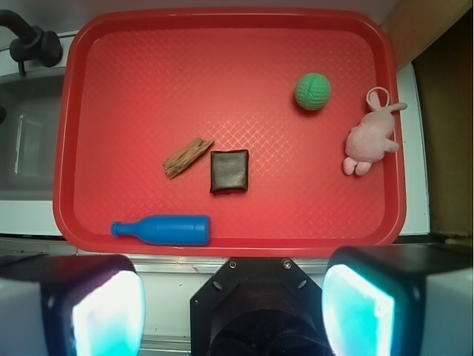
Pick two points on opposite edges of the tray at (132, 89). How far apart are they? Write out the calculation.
Actual size: about 41.3 cm
Opposite edges: (59, 133), (401, 133)
Apparent size = 401 - 59 = 342 px
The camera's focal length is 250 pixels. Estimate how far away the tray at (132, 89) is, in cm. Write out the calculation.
Distance from the camera = focal length * actual size / apparent size = 250 * 41.3 / 342 = 30.2 cm
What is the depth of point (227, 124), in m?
0.301
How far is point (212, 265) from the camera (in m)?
0.286
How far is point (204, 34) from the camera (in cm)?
31.5
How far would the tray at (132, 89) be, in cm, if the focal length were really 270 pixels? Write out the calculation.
Distance from the camera = focal length * actual size / apparent size = 270 * 41.3 / 342 = 32.6 cm
